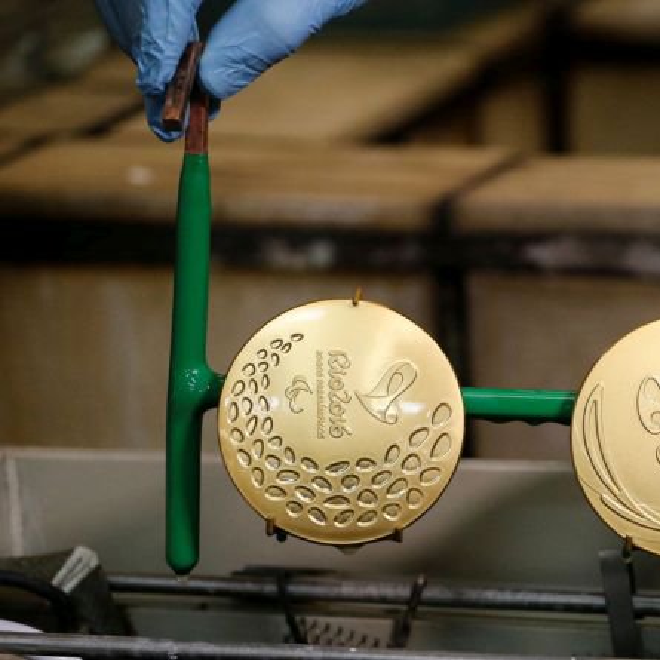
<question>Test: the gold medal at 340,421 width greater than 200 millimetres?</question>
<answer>nope</answer>
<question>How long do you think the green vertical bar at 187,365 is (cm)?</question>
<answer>14.9 centimetres, roughly.</answer>
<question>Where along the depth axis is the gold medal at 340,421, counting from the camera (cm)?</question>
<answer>Depth: 76.9 centimetres.</answer>
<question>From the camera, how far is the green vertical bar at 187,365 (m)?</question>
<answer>It's 0.799 metres away.</answer>
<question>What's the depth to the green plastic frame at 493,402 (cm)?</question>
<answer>Looks like 78.7 centimetres.</answer>
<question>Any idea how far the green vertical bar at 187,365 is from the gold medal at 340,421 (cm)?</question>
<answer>Estimated: 6.7 centimetres.</answer>
